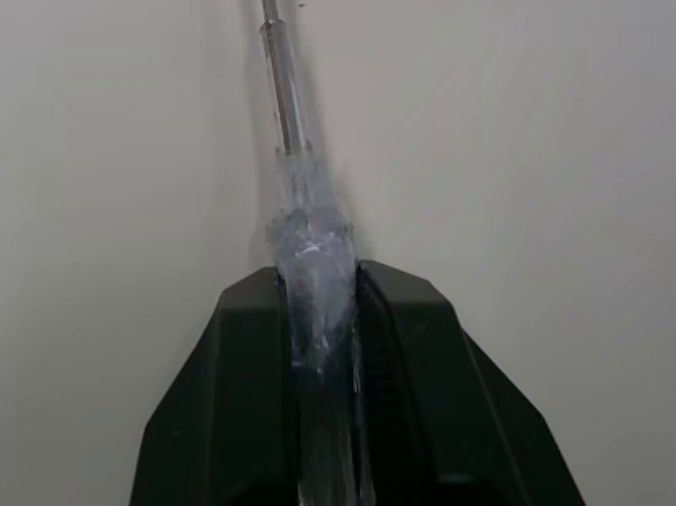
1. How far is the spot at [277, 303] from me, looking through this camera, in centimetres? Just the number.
7.8
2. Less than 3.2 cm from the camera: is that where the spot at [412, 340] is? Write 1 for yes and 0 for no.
0
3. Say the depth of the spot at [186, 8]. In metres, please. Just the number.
0.127
